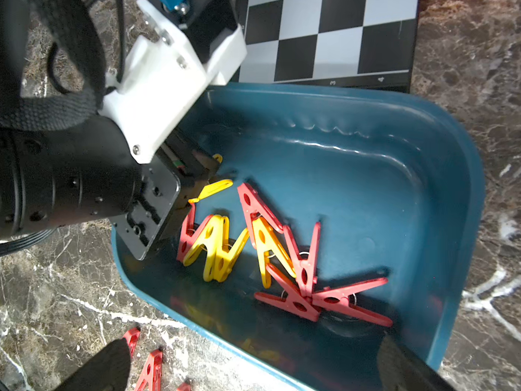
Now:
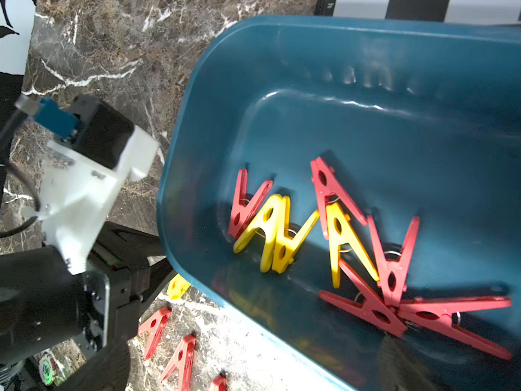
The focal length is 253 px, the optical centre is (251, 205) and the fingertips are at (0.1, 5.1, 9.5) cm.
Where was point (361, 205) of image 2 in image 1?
[279, 217]
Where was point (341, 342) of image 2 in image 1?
[274, 335]
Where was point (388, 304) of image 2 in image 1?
[304, 295]
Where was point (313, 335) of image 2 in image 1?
[253, 333]
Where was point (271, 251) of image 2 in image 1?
[212, 264]
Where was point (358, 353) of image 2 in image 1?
[287, 340]
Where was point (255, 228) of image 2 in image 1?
[199, 245]
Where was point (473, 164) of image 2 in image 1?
[354, 177]
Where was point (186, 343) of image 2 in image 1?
[152, 357]
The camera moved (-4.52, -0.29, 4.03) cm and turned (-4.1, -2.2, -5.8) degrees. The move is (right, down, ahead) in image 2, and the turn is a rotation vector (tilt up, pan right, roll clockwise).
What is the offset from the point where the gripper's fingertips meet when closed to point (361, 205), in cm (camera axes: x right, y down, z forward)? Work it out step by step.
Same point in image 1: (279, 217)
Lens distortion: small
Without the rotation = (279, 217) rotated by (4.1, 2.2, 5.8) degrees = (288, 202)
Parallax in x = 288 − 361 = -73 px
Pixels from centre = 288 − 251 = 37 px
Depth = (focal length × move right − pixels from centre × move ahead) ÷ parallax = (253 × (-4.52) − 37 × 4.03) ÷ (-73) = (-1143.56 − 149.11) ÷ (-73) = -1292.67 ÷ (-73) = 17.7 cm
Right of the camera = (x − centre x) × depth ÷ focal length = (361 − 251) × 17.7 ÷ 253 = 7.7 cm
Down from the camera = (y − centre y) × depth ÷ focal length = (205 − 205) × 17.7 ÷ 253 = 0.0 cm
Offset = (right, down, depth) − fingertips = (7.7, 0.0, 17.7) − (0.1, 5.1, 9.5) = (7.6, -5.1, 8.2) cm
Would closing now pinch that exact spot? no
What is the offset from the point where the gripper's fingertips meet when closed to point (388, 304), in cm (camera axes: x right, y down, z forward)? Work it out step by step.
Same point in image 1: (304, 295)
Lens distortion: small
Without the rotation = (304, 295) rotated by (4.1, 2.2, 5.8) degrees = (305, 281)
Parallax in x = 305 − 388 = -83 px
Pixels from centre = 305 − 251 = 54 px
Depth = (focal length × move right − pixels from centre × move ahead) ÷ parallax = (253 × (-4.52) − 54 × 4.03) ÷ (-83) = (-1143.56 − 217.62) ÷ (-83) = -1361.18 ÷ (-83) = 16.4 cm
Right of the camera ≈ 8.9 cm
Down from the camera ≈ 6.0 cm
Offset = (right, down, depth) − fingertips = (8.9, 6.0, 16.4) − (0.1, 5.1, 9.5) = (8.8, 0.9, 6.9) cm
Would closing now pinch that exact spot? no
